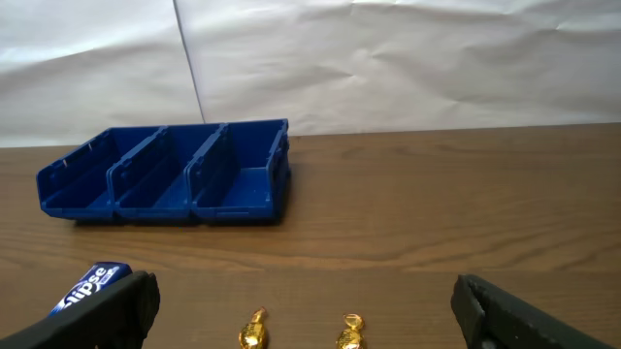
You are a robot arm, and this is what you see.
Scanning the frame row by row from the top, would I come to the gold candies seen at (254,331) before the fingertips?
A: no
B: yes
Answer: A
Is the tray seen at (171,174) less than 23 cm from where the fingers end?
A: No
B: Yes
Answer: A
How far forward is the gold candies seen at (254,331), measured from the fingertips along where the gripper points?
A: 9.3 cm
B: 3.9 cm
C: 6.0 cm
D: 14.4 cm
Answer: A
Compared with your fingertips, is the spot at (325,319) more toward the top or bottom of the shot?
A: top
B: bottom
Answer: B
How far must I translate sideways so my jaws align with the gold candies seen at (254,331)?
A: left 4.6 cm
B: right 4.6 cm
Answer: A
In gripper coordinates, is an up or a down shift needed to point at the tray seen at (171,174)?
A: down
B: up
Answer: A
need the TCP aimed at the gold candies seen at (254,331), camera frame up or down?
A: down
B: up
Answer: A
